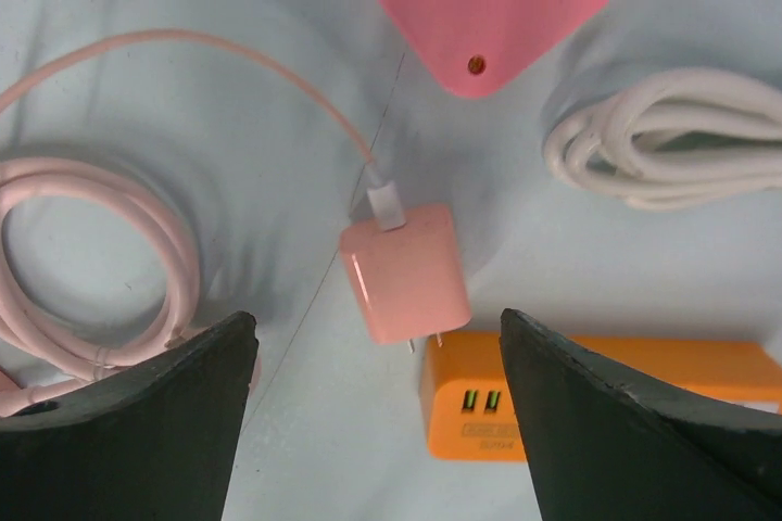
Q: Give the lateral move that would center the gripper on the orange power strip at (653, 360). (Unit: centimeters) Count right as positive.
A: 12.2
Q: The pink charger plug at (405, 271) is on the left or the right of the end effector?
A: right
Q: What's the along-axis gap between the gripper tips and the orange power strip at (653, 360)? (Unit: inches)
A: 0.6
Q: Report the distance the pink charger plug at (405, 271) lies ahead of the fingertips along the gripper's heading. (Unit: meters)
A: 0.023
